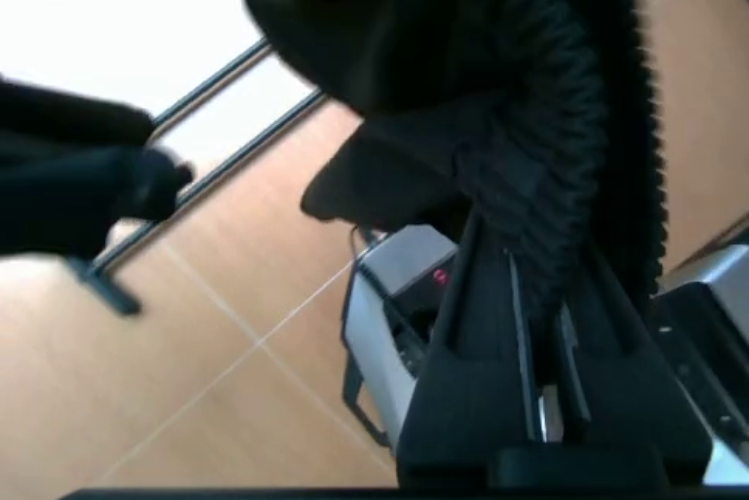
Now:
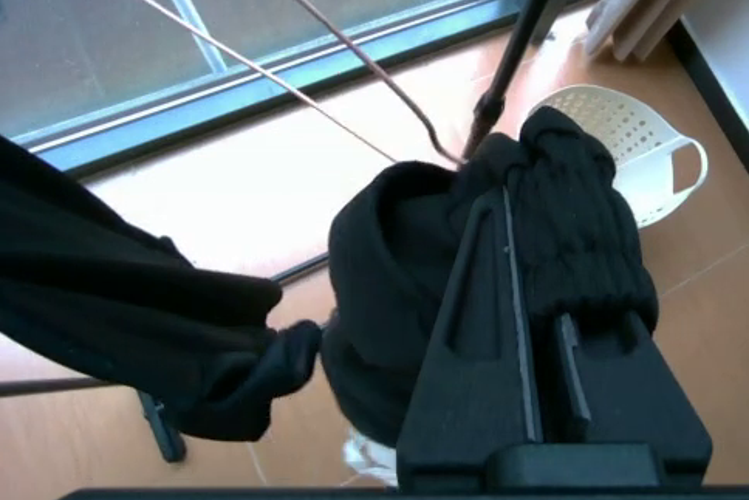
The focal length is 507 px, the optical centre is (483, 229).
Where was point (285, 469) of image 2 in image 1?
[247, 300]
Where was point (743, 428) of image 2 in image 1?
[688, 171]
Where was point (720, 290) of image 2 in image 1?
[656, 37]
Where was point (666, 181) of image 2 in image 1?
out of view
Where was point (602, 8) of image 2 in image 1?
out of view
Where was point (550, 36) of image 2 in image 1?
out of view
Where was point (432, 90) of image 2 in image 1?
out of view
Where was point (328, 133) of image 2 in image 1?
out of view
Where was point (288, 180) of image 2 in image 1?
out of view
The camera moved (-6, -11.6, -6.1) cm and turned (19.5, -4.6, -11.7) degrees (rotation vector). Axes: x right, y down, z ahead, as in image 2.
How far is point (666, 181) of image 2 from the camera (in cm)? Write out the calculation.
Same point in image 1: out of view, so can't triangulate
Estimated depth ≈ 130.2 cm
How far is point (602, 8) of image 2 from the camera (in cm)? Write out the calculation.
Same point in image 1: out of view, so can't triangulate
Estimated depth ≈ 149.5 cm
